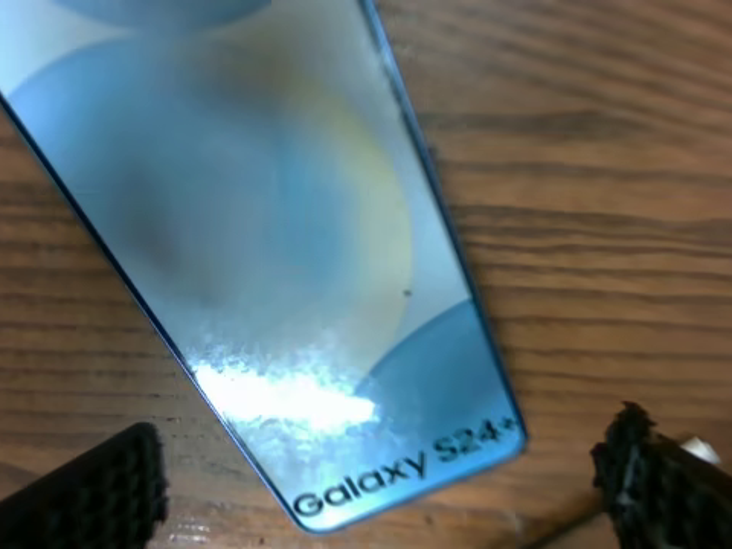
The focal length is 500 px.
Find the depth of the spot at [116, 307]. Use millimeters.
Answer: approx. 123 mm
What is the true 3D distance from the spot at [116, 307] to the spot at [89, 247] (millimeters)?
Answer: approx. 16 mm
I want to know how far the spot at [427, 525] is from the spot at [23, 467]. Use millimeters.
Answer: approx. 123 mm
what depth is the spot at [314, 127] at
Use millimeters.
Answer: approx. 108 mm
Estimate the true distance between the spot at [160, 485] and the spot at [504, 176]. Use millimeters.
Answer: approx. 103 mm
